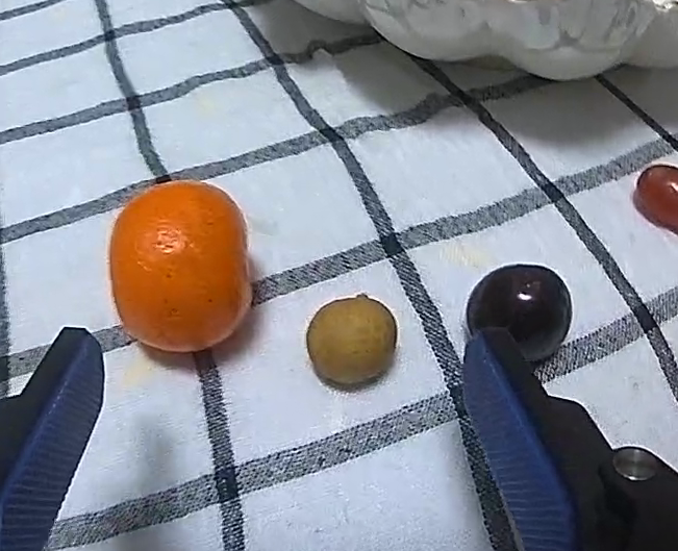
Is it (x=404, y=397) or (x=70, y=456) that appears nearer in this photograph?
(x=70, y=456)

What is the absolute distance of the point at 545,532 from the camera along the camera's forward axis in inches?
3.11

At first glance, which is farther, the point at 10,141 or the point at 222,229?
the point at 10,141

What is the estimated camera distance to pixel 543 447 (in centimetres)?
8.3

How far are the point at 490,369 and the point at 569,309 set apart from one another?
0.067m

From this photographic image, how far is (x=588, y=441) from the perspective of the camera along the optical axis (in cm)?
8.3

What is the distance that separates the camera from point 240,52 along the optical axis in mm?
255

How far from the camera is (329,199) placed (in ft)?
0.680

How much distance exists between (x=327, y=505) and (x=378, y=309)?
5.1 cm

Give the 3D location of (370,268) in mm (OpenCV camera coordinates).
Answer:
(9, -2, 191)

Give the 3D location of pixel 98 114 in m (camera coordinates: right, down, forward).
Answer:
(-0.095, -0.062, 0.235)

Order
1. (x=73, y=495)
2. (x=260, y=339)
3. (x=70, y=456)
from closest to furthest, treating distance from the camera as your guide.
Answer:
(x=70, y=456)
(x=73, y=495)
(x=260, y=339)

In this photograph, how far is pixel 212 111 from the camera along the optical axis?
0.766ft

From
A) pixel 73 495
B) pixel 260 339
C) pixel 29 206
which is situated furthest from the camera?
pixel 29 206

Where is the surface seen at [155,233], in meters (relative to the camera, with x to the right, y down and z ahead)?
(-0.044, -0.010, 0.150)

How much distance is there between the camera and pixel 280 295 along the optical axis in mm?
186

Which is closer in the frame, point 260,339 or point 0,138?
point 260,339

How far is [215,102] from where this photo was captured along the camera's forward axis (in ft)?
0.775

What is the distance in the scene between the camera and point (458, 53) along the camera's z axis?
0.685 ft

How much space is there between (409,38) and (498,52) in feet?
0.101

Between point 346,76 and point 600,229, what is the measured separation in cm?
11.5

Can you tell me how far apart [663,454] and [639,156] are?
4.41 inches

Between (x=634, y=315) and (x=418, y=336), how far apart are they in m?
0.066
